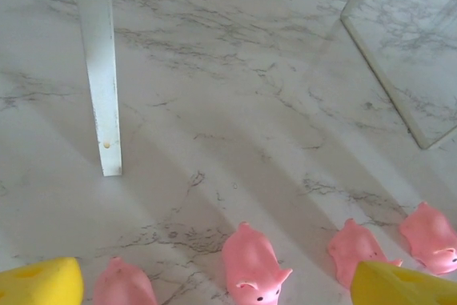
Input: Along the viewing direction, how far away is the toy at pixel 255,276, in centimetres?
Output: 16.6 centimetres
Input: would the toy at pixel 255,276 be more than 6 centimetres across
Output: no
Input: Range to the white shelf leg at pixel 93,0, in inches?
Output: 4.3 inches
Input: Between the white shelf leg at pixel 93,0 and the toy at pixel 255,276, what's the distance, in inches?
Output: 5.6 inches
